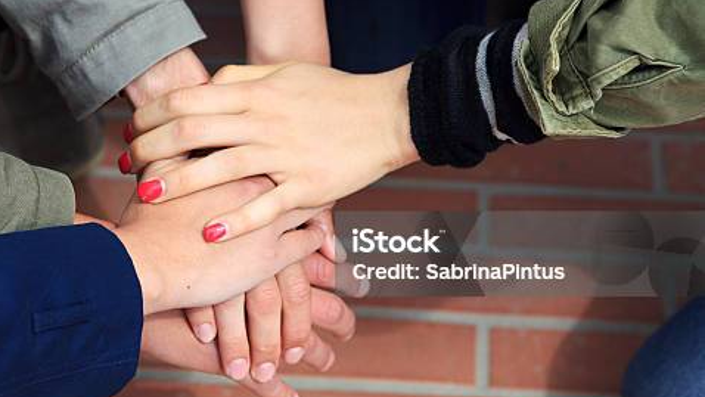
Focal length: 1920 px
> Can I get the width of the ribbed knit cuff in cm?
8.0 centimetres
> From the camera, how far is the ribbed knit cuff in cm?
110.1 centimetres
